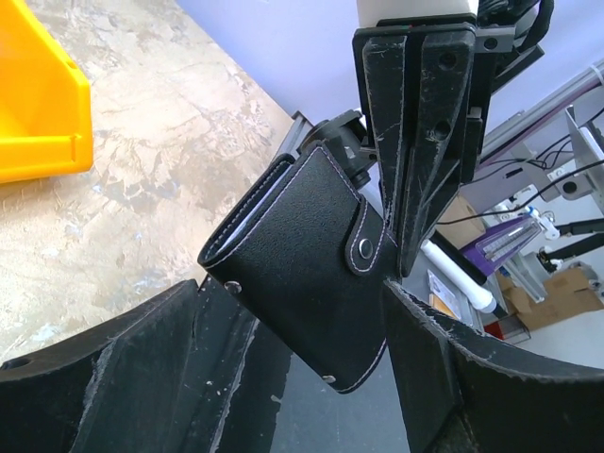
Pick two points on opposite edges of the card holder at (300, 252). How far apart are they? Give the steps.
True span ~ 7.6 cm
Opposite edges: (268, 326), (374, 210)
Apparent span = sqrt((374 - 268)**2 + (326 - 210)**2) = 157 px
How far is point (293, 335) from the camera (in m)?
0.160
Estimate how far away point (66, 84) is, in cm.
26.5
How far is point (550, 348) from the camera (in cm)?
235.1
